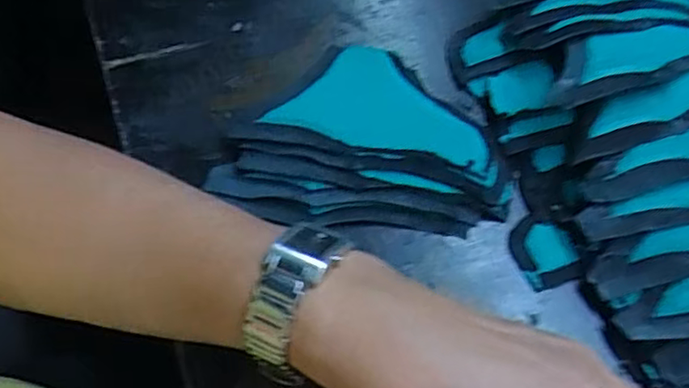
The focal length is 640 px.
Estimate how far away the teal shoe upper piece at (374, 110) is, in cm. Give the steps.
Endpoints: (261, 116), (482, 172)
Physical size ≈ 12.8 cm
Apparent size = √((482 − 261)² + (172 − 116)²) = 228 px
Distance = focal length × physical size ÷ apparent size = 640 × 12.8 ÷ 228 = 35.9 cm
